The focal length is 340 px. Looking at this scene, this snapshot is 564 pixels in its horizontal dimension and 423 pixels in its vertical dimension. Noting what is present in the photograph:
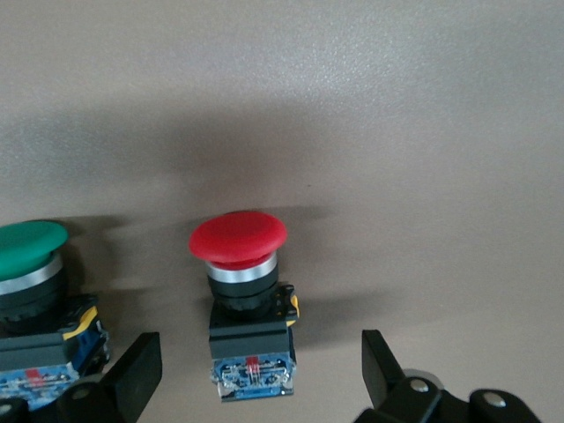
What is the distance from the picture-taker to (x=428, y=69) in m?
0.142

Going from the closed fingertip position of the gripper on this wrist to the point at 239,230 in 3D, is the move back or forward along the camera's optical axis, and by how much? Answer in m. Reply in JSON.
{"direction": "back", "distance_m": 0.023}

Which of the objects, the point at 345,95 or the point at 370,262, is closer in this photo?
the point at 345,95

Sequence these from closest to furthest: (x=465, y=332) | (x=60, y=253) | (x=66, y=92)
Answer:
(x=66, y=92), (x=60, y=253), (x=465, y=332)

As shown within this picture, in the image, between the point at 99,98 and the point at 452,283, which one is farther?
the point at 452,283

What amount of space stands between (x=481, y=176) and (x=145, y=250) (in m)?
0.160

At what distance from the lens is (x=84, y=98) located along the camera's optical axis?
5.46 inches

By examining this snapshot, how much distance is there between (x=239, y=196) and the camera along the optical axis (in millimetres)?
154

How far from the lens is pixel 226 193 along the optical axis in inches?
6.05

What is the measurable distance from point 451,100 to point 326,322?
120 millimetres

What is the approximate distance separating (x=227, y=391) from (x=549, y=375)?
0.596 feet

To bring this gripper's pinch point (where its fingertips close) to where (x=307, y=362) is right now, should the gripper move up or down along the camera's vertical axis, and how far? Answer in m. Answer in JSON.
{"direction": "down", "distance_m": 0.021}

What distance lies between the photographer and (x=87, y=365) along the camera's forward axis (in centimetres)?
15.3

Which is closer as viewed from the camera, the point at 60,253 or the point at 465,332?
the point at 60,253

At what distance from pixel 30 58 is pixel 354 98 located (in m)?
0.131

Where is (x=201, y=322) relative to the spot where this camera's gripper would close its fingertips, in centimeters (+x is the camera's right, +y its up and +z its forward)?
(-3.1, 0.4, 0.9)

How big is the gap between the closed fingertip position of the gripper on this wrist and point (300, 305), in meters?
0.025

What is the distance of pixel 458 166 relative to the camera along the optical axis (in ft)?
0.508

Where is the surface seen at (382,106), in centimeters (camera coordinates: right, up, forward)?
(4.2, 4.6, 14.6)

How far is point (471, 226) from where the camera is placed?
0.164 meters

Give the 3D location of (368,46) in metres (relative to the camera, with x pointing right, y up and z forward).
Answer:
(0.035, 0.068, 0.138)

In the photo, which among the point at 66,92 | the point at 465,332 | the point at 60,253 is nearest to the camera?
the point at 66,92

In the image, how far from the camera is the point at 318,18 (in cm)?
13.5

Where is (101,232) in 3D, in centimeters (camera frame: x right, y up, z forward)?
(-8.4, -0.9, 15.6)

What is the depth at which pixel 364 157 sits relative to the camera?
152mm

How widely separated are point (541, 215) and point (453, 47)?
92 mm

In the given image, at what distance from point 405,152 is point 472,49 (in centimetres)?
4.9
